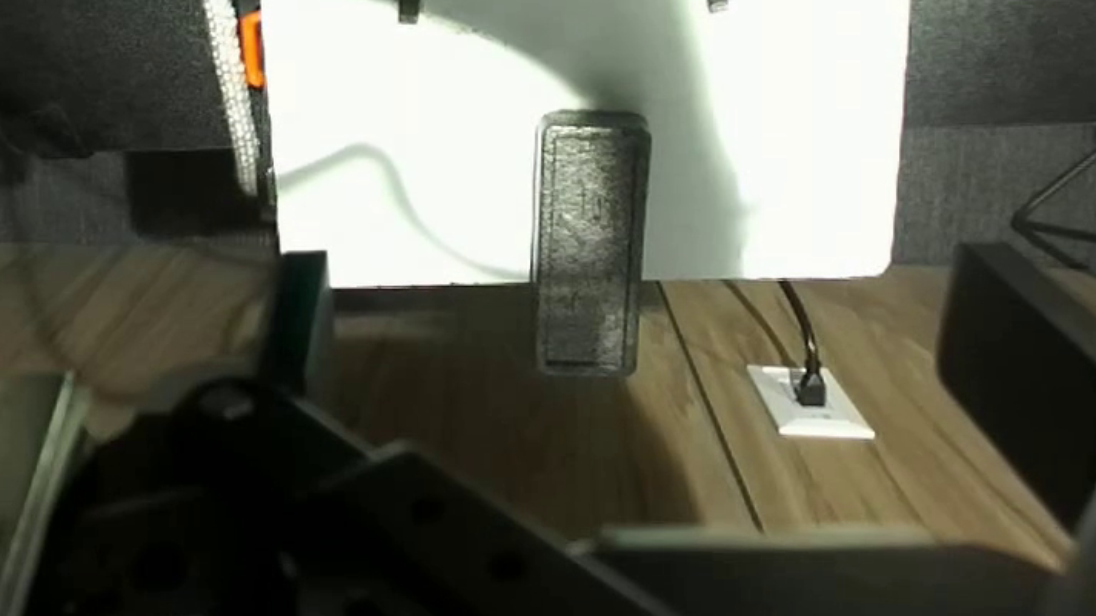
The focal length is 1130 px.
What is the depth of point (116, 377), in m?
1.168
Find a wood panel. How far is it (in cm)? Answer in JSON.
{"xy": [443, 370], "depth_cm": 118.0}
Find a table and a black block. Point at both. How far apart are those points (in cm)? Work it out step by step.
Table: at (381, 94), depth ≈ 55.0 cm
Black block: at (592, 241), depth ≈ 55.9 cm
Difference across the image ≈ 12.7 cm
Depth difference = 55.9 - 55.0 = 0.9 cm
Straight-line distance = √(difference across the image² + depth difference²) = √(12.7² + 0.9²) = 12.7 cm
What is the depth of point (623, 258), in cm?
54.9
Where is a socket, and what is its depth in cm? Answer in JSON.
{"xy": [838, 418], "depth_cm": 108.2}
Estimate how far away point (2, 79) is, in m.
0.616
